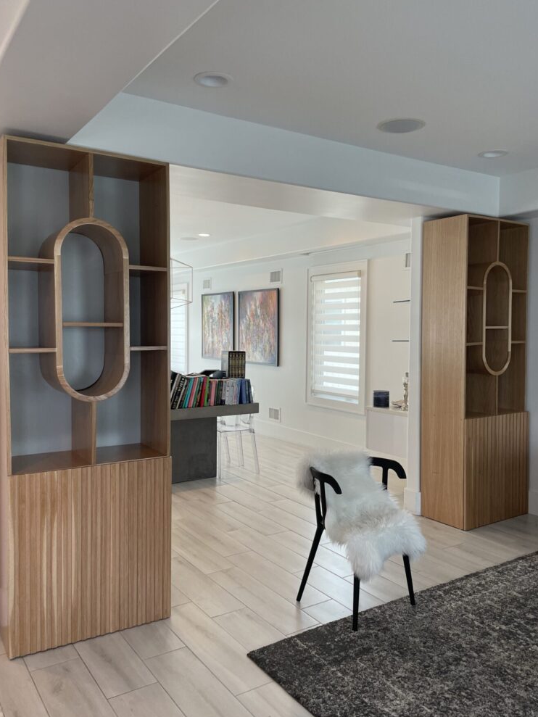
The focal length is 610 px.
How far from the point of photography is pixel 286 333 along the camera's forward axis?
7.73 meters

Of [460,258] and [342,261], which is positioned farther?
[342,261]

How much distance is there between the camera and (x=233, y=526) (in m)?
4.38

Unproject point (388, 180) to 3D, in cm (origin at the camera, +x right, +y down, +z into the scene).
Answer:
(77, -116, 395)

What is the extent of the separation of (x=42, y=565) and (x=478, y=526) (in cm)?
305

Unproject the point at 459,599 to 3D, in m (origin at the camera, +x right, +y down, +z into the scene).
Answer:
(1.00, 1.27, 3.18)

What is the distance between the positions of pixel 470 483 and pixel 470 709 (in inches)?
86.9

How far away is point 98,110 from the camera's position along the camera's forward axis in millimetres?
2336

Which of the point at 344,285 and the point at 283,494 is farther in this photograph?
the point at 344,285

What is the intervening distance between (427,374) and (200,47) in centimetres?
293

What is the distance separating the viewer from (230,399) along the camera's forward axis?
5573mm

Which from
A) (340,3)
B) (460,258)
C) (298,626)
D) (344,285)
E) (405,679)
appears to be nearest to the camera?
(340,3)

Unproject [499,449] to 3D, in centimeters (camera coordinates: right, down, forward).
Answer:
(171, 67, 449)

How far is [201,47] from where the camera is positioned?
2428 mm

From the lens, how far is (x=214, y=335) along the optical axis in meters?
9.37

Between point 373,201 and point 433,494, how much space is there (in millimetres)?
2198

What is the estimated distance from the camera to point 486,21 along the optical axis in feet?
7.24

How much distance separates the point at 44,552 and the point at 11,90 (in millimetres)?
1875

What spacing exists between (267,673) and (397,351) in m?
3.99

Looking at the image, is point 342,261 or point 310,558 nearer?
point 310,558

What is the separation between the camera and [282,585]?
339cm

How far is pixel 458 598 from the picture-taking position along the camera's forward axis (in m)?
3.20

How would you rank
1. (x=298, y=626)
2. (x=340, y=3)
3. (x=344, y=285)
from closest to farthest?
(x=340, y=3) → (x=298, y=626) → (x=344, y=285)
